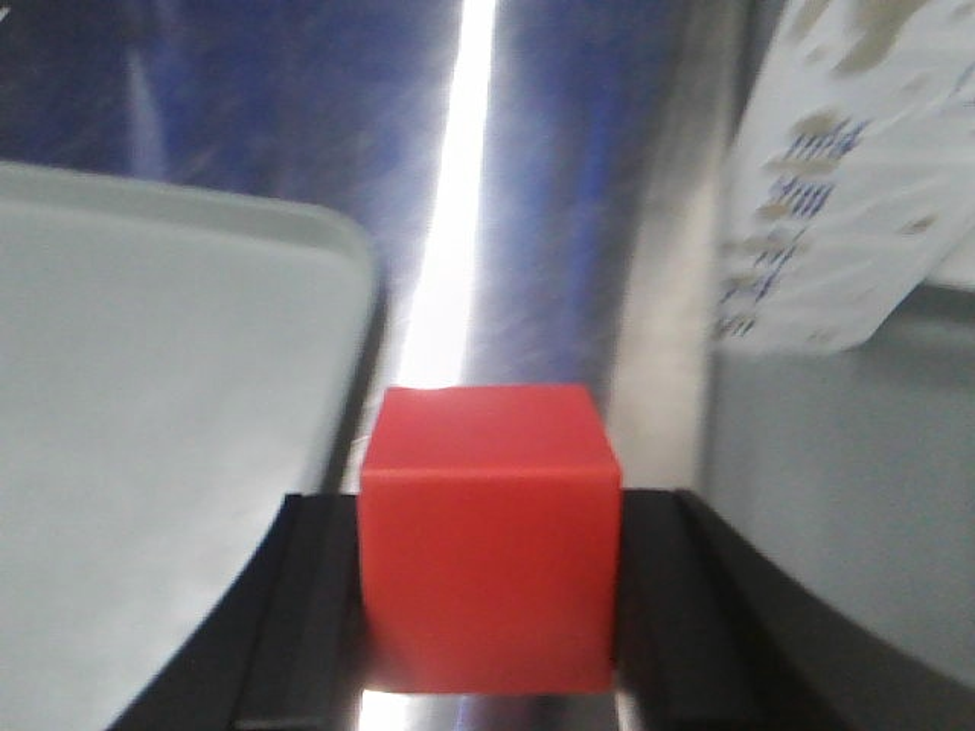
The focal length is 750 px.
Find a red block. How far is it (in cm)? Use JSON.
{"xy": [489, 526], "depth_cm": 10.0}
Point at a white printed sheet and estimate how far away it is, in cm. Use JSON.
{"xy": [846, 183], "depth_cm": 78.7}
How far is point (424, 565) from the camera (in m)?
0.101
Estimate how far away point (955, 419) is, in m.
1.001
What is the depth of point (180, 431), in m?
0.267
